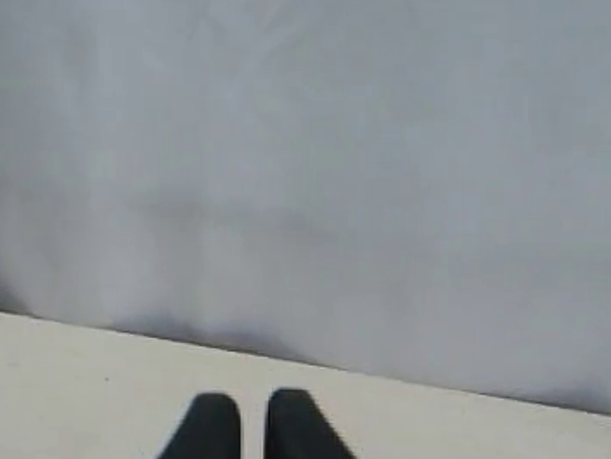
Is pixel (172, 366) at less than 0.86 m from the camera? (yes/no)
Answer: Yes.
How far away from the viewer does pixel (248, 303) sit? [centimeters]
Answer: 57.1 cm.
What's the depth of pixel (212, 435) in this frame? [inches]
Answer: 3.9 in.
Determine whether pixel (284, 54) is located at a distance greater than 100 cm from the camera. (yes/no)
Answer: No.
